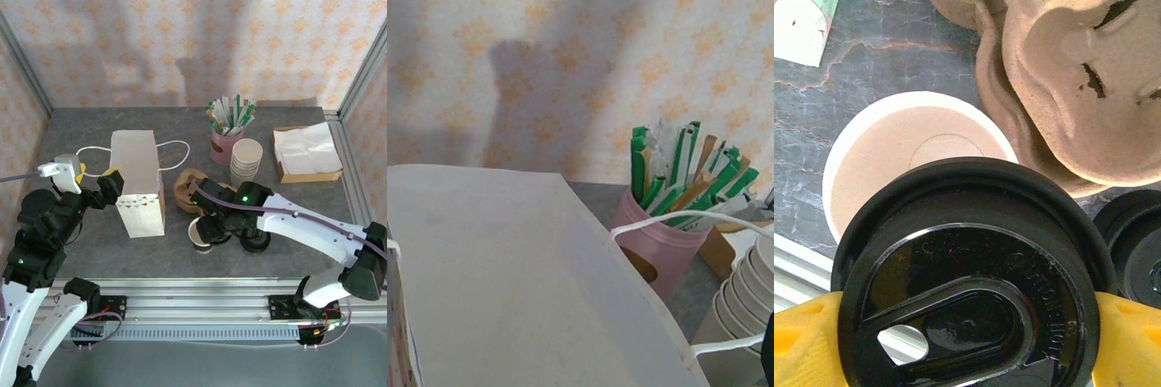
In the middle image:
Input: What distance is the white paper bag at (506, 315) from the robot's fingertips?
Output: About 11.7 in.
